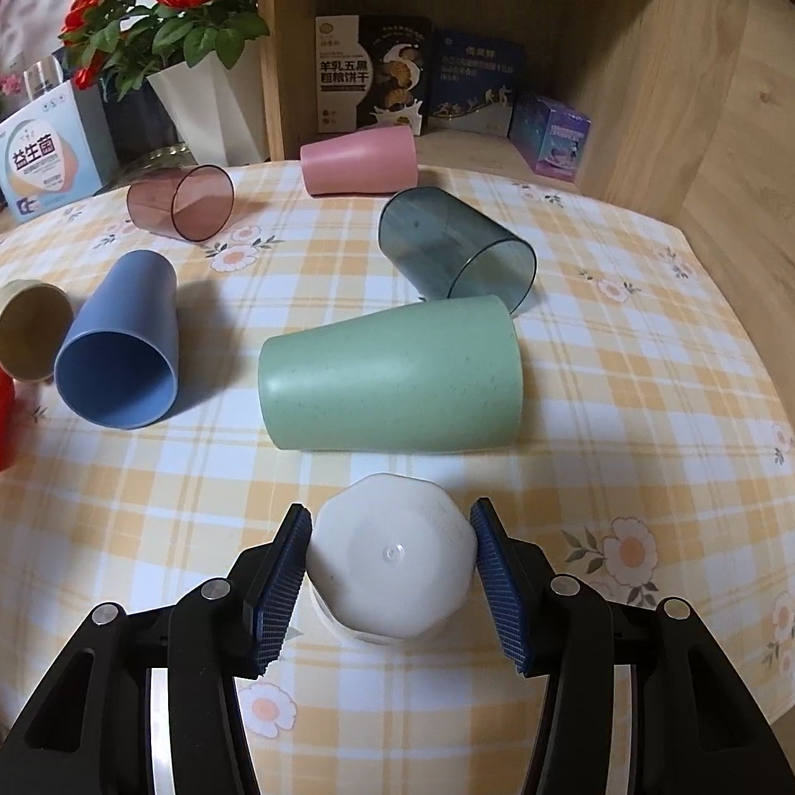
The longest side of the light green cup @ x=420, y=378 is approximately 104 millimeters.
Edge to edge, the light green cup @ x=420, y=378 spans 61 millimeters.
